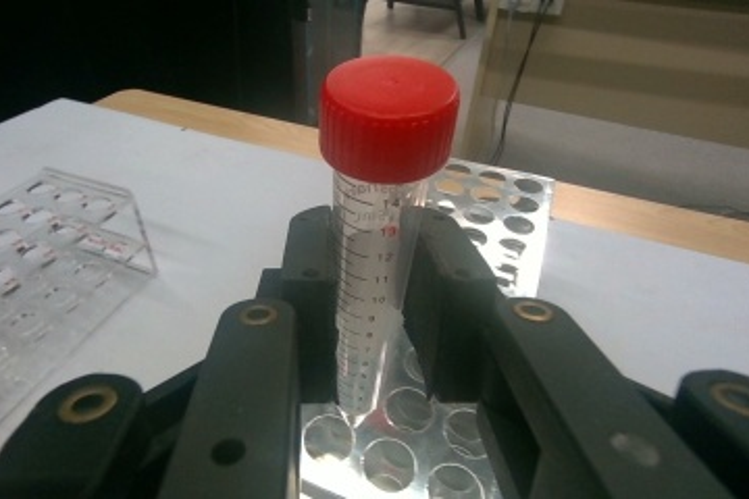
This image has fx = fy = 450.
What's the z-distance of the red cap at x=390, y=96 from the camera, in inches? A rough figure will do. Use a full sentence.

In this image, the depth of the red cap at x=390, y=96 is roughly 2 in.

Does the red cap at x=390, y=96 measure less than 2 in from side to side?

Yep.

